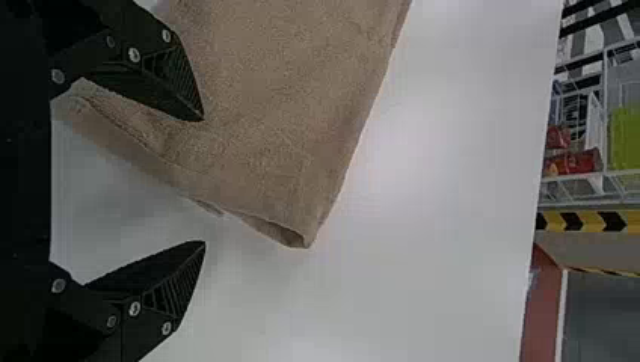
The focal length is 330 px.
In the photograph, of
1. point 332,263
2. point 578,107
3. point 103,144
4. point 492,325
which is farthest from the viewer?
point 578,107

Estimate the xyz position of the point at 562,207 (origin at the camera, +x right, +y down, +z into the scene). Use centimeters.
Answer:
(145.6, 17.1, 199.3)

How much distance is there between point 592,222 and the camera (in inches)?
74.83

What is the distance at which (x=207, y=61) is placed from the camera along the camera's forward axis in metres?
0.237

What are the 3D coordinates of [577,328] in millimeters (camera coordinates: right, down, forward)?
(2074, 1222, 2669)

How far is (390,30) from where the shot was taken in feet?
1.151

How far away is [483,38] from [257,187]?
0.455 meters

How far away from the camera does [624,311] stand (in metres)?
3.378

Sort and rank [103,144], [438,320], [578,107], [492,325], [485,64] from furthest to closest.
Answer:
[578,107], [485,64], [492,325], [438,320], [103,144]

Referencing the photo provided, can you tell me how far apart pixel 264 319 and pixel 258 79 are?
0.189 metres

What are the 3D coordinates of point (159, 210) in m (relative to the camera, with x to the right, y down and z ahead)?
(-0.113, 0.021, 0.223)

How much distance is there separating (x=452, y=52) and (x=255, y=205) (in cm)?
36.5

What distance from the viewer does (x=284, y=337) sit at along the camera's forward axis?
262 mm

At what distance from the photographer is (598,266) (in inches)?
89.72

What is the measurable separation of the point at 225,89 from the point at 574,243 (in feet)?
8.496

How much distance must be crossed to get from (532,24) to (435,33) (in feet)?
1.060

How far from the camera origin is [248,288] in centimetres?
25.1

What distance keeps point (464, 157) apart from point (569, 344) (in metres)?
3.048

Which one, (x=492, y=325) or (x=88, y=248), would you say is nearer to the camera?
(x=88, y=248)

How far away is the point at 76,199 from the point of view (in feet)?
0.649

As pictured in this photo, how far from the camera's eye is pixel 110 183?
20.8 cm

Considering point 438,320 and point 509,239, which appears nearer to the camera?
point 438,320

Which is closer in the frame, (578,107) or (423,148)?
(423,148)
